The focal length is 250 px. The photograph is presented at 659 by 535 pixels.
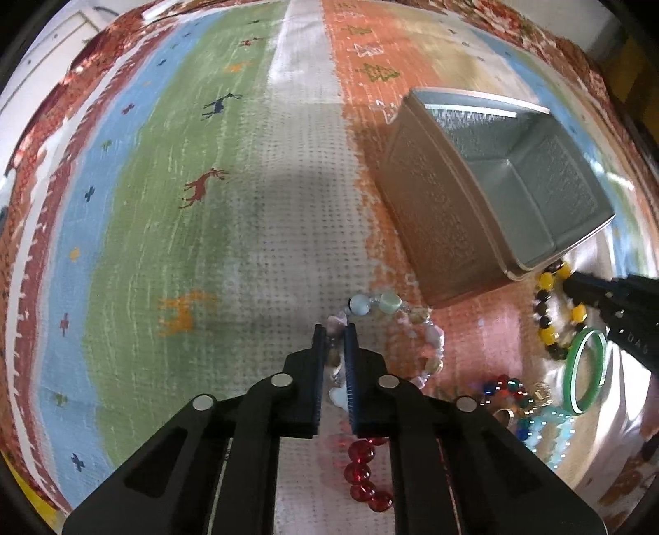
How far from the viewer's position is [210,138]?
0.498 ft

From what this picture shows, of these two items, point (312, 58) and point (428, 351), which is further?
point (312, 58)

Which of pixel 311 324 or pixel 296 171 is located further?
pixel 296 171

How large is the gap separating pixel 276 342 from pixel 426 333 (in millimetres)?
77

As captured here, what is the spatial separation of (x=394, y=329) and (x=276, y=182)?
10.8 cm

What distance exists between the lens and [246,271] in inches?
5.00

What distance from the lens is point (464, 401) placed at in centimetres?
6.4

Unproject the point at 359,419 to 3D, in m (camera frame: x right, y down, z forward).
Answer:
(0.007, 0.043, 0.064)

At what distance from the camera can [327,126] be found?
0.161 meters

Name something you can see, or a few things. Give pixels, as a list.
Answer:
- pastel stone bracelet [416,329]

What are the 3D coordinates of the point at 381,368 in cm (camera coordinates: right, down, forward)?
(1.7, 3.5, 8.6)

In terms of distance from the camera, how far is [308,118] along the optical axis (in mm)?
162

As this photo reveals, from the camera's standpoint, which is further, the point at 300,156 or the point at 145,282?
the point at 300,156

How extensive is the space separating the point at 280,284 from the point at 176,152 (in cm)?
13.4

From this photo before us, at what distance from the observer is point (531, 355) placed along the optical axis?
0.413ft

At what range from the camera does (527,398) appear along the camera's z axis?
0.115 metres

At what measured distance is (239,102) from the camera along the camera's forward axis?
164mm

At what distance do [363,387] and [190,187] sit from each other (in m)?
0.153
